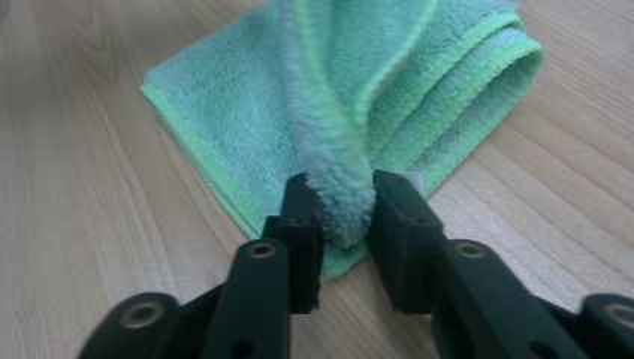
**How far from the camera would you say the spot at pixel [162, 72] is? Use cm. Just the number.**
15.2

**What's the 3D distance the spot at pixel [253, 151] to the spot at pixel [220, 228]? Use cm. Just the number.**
3.4

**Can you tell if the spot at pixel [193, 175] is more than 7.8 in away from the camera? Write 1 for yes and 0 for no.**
0

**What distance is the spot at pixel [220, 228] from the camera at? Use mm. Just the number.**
128

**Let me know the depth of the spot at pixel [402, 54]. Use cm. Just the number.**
9.1

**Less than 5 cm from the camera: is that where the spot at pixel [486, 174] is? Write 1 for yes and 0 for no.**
0

